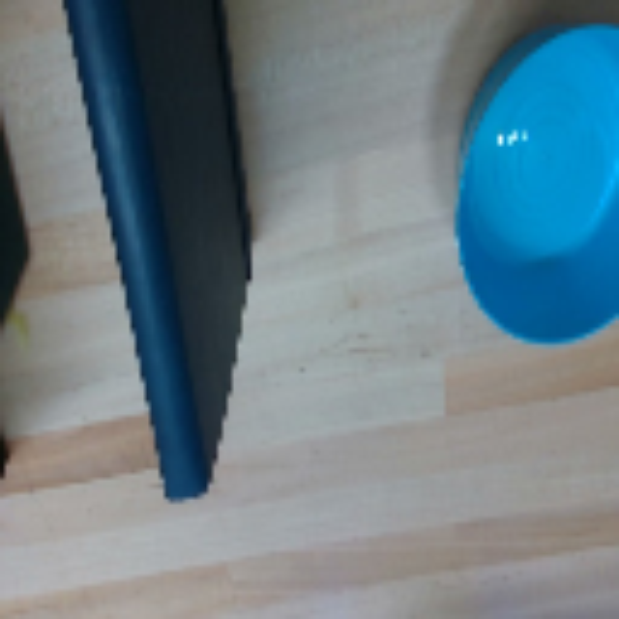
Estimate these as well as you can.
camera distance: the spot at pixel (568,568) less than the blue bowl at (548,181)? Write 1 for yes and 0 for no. 0
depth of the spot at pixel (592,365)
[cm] 38.1 cm
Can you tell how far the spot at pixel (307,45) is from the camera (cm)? 30.9 cm
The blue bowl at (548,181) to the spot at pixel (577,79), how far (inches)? 1.7 in
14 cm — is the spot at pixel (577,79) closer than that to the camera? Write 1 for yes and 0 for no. 0
